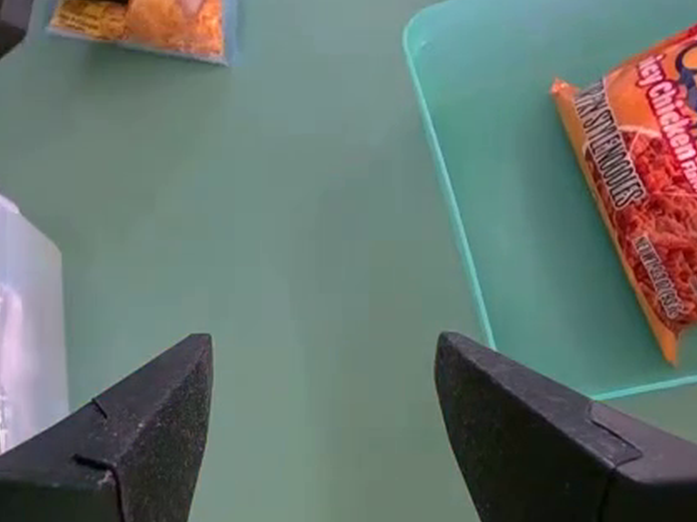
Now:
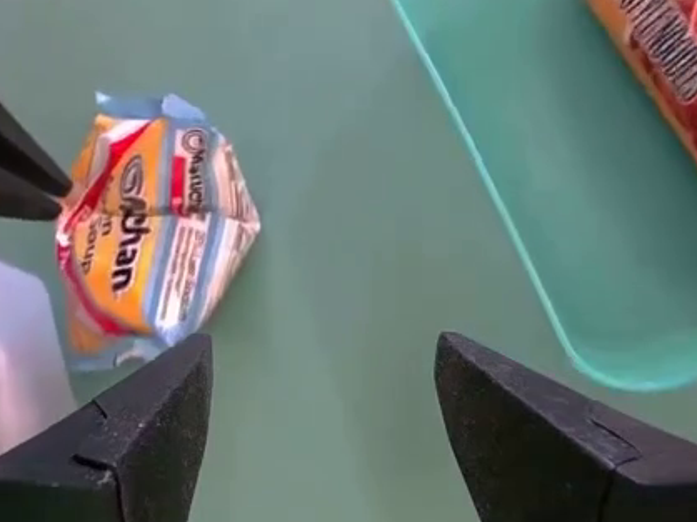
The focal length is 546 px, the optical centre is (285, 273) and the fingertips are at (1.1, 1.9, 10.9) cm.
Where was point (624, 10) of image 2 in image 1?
[585, 129]
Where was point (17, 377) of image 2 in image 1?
[27, 324]
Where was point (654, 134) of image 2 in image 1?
[591, 228]
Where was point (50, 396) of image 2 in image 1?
[51, 348]
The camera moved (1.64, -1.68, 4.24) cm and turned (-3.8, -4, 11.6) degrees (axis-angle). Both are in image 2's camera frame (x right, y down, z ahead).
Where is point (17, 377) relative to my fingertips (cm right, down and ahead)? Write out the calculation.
Same point in image 1: (27, 324)
Lens distortion: small
Without the rotation = (27, 324) rotated by (3.8, 4, -11.6) degrees = (85, 332)
Shift in x = 85 - 17 = 68 px
Pixels from centre = 85 - 285 = -200 px
Depth = (focal length * move right - pixels from centre * move ahead) / shift = (546 * 1.64 - (-200) * 4.24) / 68 = (895.44 - (-848)) / 68 = 1743.44 / 68 = 25.6 cm
Right of the camera ~ -12.7 cm
Down from the camera ~ 5.0 cm
Offset = (right, down, depth) - fingertips = (-12.7, 5.0, 25.6) - (1.1, 1.9, 10.9) = (-13.8, 3.1, 14.7) cm
Between the fingers? no
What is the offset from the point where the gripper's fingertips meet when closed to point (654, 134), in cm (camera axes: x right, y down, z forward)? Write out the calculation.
Same point in image 1: (591, 228)
Lens distortion: small
Without the rotation = (591, 228) rotated by (3.8, 4, -11.6) degrees = (627, 121)
Shift in x = 627 - 654 = -27 px
Pixels from centre = 627 - 285 = 342 px
Depth = (focal length * move right - pixels from centre * move ahead) / shift = (546 * 1.64 - 342 * 4.24) / (-27) = (895.44 - 1450.08) / (-27) = -554.64 / (-27) = 20.5 cm
Right of the camera ~ 14.0 cm
Down from the camera ~ -5.3 cm
Offset = (right, down, depth) - fingertips = (14.0, -5.3, 20.5) - (1.1, 1.9, 10.9) = (12.9, -7.2, 9.6) cm
Between the fingers? no
